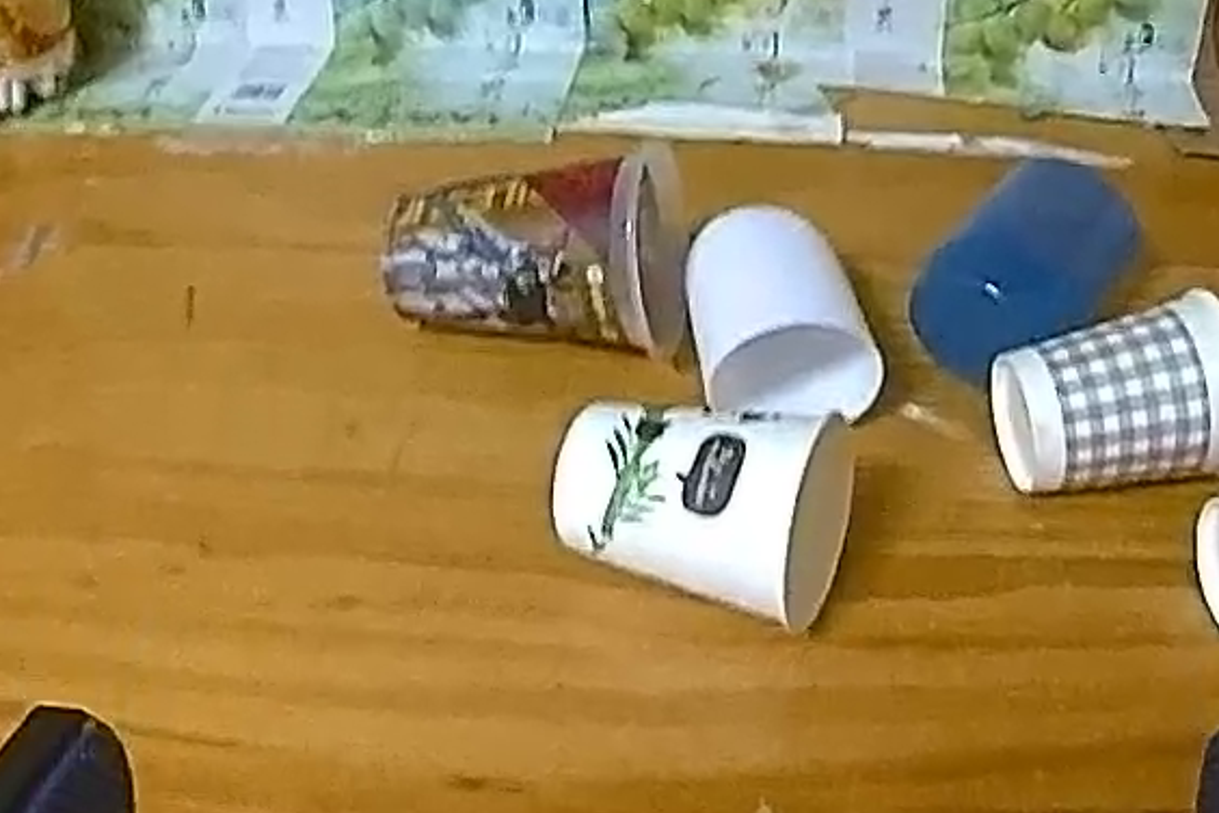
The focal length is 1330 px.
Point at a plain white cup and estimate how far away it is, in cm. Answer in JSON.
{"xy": [777, 318], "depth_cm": 48.2}
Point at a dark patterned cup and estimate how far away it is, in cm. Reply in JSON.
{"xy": [530, 254], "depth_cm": 51.3}
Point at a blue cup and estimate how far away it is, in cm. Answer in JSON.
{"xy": [1027, 254], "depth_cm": 51.7}
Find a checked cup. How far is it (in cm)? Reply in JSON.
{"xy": [1122, 390], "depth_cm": 45.1}
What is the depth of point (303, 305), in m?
0.583
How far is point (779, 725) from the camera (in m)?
0.407
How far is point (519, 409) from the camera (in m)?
0.527
